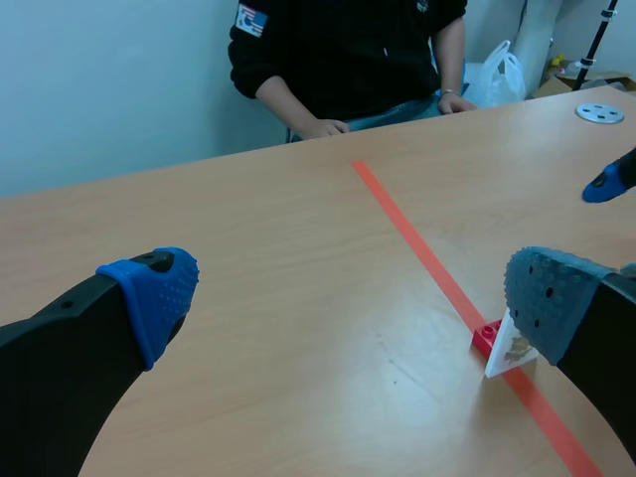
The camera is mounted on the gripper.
**What depth would a depth sensor at the camera report for the surface at (394, 368), in inches?**
14.1 in

**dist the surface at (151, 327) to the surface at (134, 238), in inches?**
18.2 in

**I need to know: is the surface at (134, 238) over 10 in from the camera? Write 1 for yes and 0 for no.**
1

